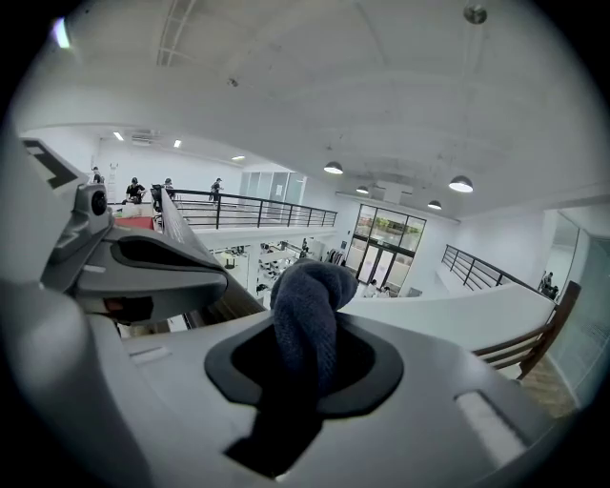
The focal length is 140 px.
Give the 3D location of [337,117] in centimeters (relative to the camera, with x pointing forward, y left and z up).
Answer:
(277.7, -68.1, 288.2)

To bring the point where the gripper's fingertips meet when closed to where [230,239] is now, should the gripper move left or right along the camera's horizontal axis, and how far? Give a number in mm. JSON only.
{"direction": "left", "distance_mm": 1913}

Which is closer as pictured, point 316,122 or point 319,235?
point 316,122

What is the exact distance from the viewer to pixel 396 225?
6495mm

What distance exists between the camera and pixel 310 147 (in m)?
3.945

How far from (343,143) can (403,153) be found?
6.003 ft

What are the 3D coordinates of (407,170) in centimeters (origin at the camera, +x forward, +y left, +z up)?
(413.1, -340.9, 239.2)

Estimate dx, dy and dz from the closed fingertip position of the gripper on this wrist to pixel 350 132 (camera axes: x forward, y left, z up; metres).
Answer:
(3.113, -1.098, 2.897)

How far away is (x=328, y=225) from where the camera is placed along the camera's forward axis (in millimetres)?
7713

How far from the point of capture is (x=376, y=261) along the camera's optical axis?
7152mm

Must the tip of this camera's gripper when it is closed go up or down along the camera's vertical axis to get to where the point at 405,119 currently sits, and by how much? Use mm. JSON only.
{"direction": "up", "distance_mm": 2638}

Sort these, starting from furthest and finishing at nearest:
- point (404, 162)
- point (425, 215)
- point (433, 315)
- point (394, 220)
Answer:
point (394, 220)
point (425, 215)
point (404, 162)
point (433, 315)

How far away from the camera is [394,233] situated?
6.582 m

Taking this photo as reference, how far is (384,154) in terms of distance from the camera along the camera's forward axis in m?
3.827

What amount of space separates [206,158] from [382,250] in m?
10.045

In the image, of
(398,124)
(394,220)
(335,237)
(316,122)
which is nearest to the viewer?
(398,124)

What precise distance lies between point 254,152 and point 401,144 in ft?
12.881

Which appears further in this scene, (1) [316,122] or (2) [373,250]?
(2) [373,250]

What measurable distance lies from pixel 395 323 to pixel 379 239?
640.0cm

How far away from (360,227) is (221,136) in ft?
23.221

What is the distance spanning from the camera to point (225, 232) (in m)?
3.060

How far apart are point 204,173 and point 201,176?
0.662 feet

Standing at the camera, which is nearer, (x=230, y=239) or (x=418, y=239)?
(x=230, y=239)

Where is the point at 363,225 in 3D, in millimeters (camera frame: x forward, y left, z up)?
(7405, -2923, 730)

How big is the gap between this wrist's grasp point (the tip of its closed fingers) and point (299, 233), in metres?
5.336

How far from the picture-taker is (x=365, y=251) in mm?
7436

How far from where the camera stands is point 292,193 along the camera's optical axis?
18.774 ft
